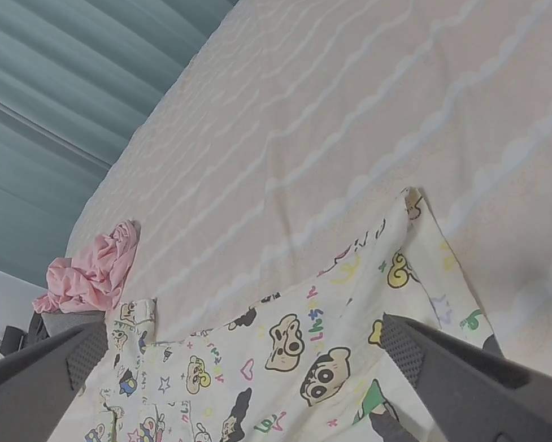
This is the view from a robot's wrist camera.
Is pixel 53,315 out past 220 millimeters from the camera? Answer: Yes
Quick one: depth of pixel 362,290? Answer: Approximately 206 millimeters
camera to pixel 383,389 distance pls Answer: Approximately 174 millimeters
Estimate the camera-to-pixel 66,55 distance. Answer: Approximately 1078 millimeters
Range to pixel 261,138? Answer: Approximately 413 millimeters
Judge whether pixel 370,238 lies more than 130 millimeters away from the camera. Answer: Yes
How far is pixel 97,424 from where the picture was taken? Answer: Approximately 380 millimeters
